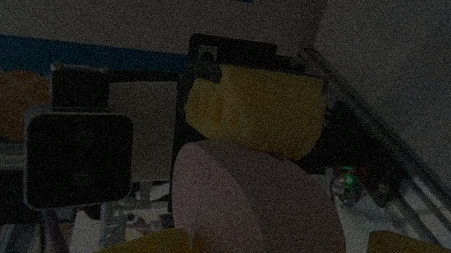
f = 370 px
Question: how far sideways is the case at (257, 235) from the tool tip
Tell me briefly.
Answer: Close to 0.005 m left.

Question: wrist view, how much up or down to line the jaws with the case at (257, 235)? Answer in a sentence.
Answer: Nudge it 0.015 m up.

